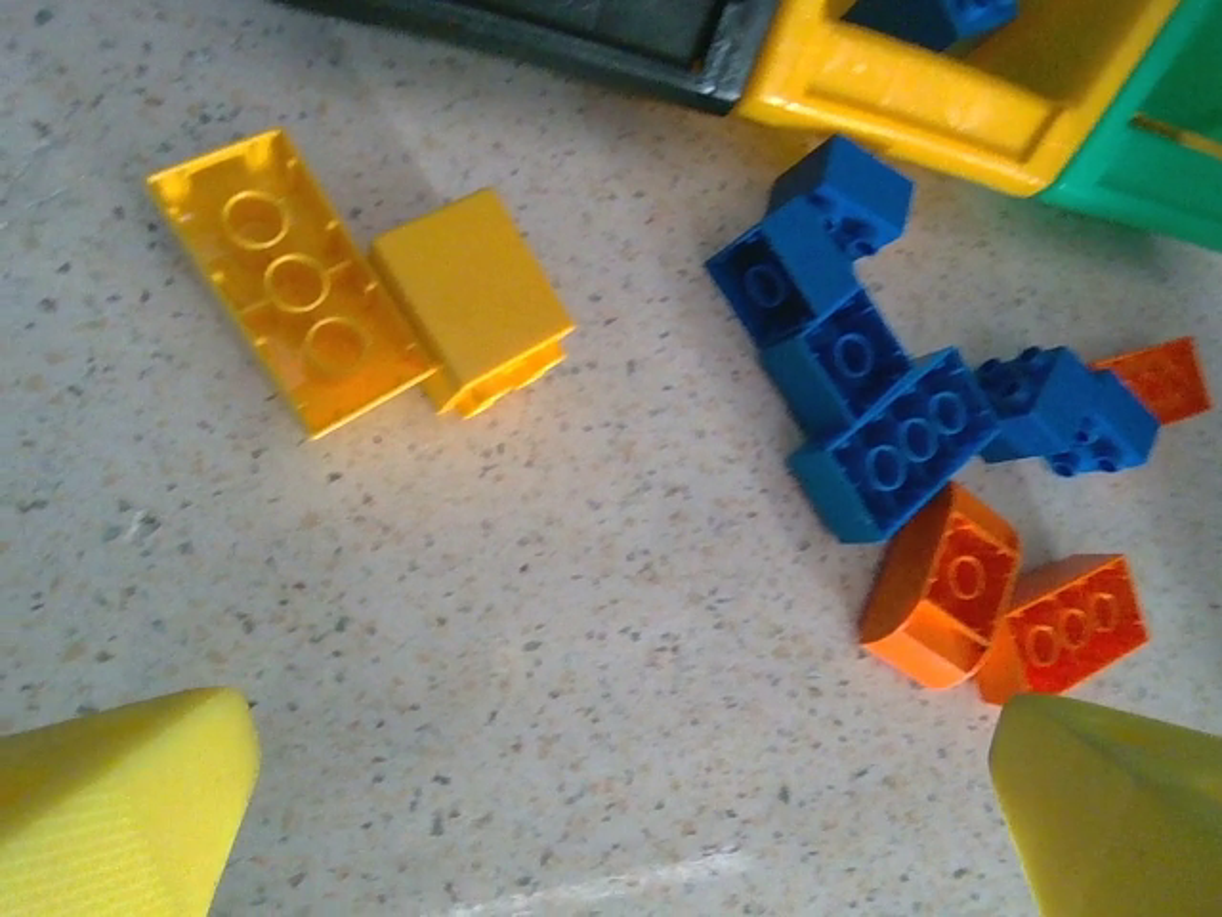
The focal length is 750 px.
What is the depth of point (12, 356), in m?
0.158
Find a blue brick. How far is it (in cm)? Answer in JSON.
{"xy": [867, 478], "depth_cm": 21.5}
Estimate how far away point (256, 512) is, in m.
0.172
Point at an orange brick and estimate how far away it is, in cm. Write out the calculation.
Location: (944, 587)
Edge pixels: (902, 670), (983, 503)
Size in pixels = sqrt((983 - 902)**2 + (670 - 503)**2) = 186 px
Physical size ~ 5.8 cm
Distance = focal length * physical size / size in pixels = 750 * 5.8 / 186 = 23.4 cm
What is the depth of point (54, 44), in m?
0.168
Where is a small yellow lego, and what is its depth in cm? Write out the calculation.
Location: (468, 281)
Edge pixels: (422, 219), (516, 388)
Size in pixels = sqrt((516 - 422)**2 + (388 - 219)**2) = 193 px
Physical size ~ 4.3 cm
Distance = focal length * physical size / size in pixels = 750 * 4.3 / 193 = 16.7 cm
